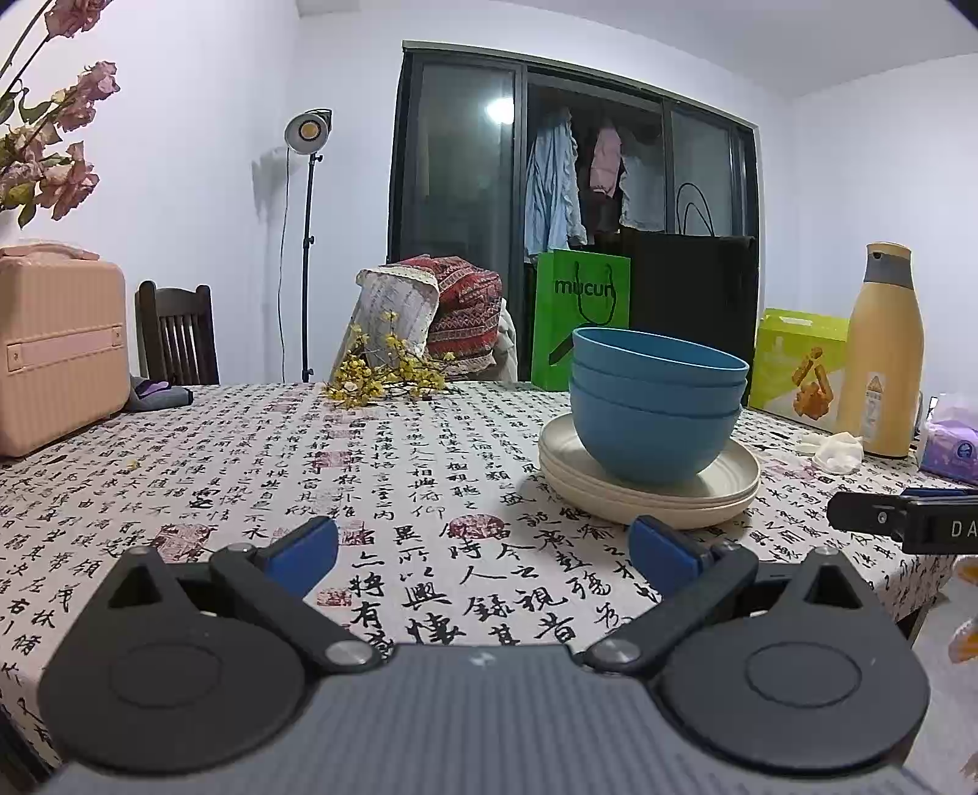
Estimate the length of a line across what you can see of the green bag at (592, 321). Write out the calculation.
Real span ≈ 19.0 cm
Endpoints: (534, 318), (628, 324)
Span in pixels = √((628 − 534)² + (324 − 318)²) = 94 px
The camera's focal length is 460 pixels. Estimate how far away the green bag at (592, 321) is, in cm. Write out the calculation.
Distance = focal length × real span ÷ span in pixels = 460 × 19.0 ÷ 94 = 93.0 cm
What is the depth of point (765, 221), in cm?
253.1
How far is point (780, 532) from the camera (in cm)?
30.6
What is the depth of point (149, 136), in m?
0.736
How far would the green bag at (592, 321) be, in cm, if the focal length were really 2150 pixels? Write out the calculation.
Distance = focal length × real span ÷ span in pixels = 2150 × 19.0 ÷ 94 = 434.6 cm
